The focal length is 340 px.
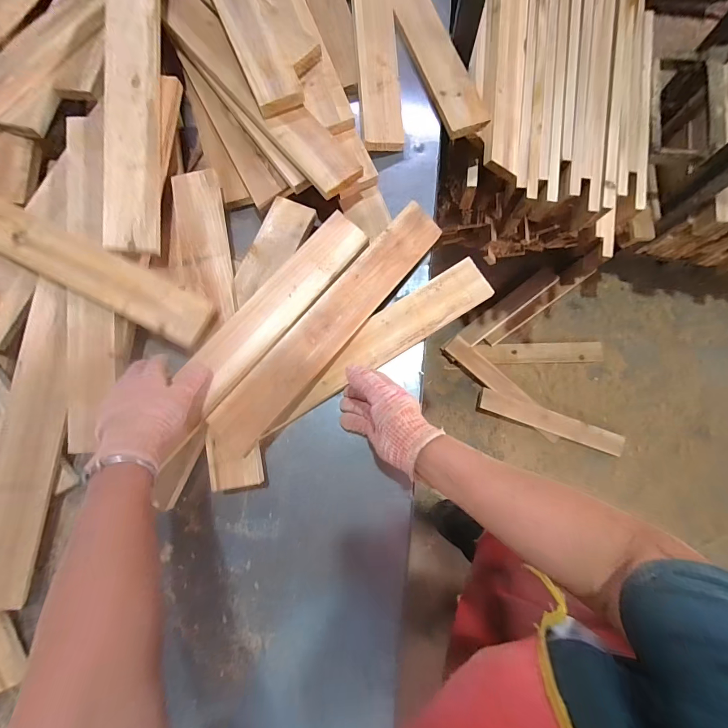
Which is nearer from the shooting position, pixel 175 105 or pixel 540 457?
pixel 175 105

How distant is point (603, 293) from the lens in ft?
4.285

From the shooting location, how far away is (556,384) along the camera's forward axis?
4.118ft

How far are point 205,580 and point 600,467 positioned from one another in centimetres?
127.2

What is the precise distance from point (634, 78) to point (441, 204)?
1.537 feet

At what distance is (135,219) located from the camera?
489 millimetres

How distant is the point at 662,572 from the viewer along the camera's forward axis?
0.755 ft

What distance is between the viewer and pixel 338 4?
0.612 meters

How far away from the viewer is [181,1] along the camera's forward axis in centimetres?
57.4

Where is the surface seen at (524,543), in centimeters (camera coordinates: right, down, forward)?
(15.3, 17.0, 32.3)

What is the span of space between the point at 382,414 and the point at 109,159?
1.747 ft

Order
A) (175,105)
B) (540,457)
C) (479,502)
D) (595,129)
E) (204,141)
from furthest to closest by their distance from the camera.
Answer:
1. (540,457)
2. (595,129)
3. (204,141)
4. (175,105)
5. (479,502)

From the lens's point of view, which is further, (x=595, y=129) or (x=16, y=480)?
(x=595, y=129)

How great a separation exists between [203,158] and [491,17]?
592 millimetres

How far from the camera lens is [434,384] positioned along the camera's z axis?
1.265m

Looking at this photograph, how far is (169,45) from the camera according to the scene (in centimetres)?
59.9

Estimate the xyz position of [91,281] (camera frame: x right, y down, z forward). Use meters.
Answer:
(-0.375, -0.113, 0.469)

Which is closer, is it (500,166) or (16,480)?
(16,480)

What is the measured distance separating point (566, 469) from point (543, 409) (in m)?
0.240

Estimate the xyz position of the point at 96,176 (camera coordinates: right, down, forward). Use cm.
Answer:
(-38.3, -26.9, 48.8)

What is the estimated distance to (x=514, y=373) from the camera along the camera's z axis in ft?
4.088

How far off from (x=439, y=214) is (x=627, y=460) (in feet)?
3.500

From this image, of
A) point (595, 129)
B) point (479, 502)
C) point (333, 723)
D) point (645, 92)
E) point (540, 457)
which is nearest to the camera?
point (479, 502)
